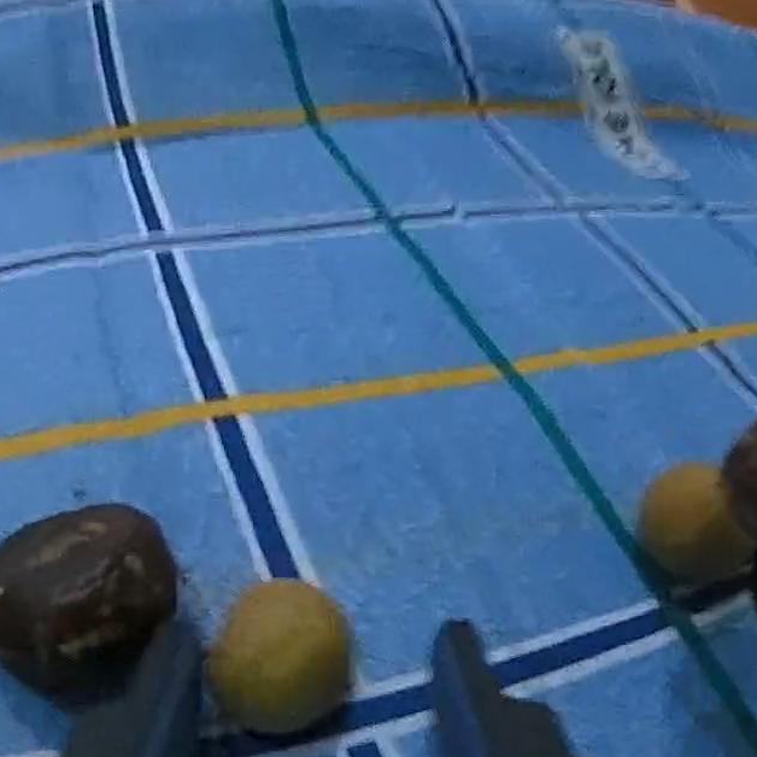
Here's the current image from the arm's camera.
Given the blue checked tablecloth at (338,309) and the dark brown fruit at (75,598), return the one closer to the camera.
the dark brown fruit
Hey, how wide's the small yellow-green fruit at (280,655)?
approx. 2.4 cm
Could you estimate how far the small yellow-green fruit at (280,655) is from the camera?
approx. 11.2 cm
